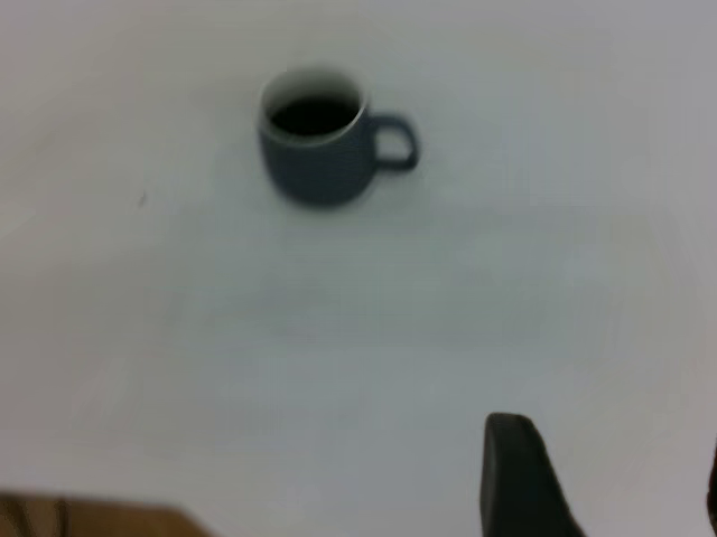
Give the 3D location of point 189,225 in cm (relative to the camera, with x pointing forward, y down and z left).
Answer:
(56.8, -4.1, 13.5)

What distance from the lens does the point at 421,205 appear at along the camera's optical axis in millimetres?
573

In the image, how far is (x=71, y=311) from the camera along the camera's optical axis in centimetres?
53.1

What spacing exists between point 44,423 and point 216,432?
123 millimetres

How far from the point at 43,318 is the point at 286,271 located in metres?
0.189

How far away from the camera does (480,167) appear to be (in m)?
0.592

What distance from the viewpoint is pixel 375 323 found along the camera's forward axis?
1.706 feet

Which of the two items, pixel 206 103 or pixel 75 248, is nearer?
pixel 75 248

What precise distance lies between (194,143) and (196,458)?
28.2 centimetres

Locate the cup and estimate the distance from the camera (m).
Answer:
(322, 143), 0.488 m

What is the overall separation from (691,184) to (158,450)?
475 millimetres

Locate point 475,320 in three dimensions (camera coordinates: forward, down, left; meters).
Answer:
(0.519, 0.035, -0.094)

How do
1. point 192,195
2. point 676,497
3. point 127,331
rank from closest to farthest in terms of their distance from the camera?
point 676,497 < point 127,331 < point 192,195

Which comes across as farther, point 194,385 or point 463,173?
point 463,173

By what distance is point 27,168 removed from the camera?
60.0cm

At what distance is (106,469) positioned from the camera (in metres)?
0.471

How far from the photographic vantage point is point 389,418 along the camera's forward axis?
48.3 centimetres

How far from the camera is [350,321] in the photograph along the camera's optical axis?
521mm
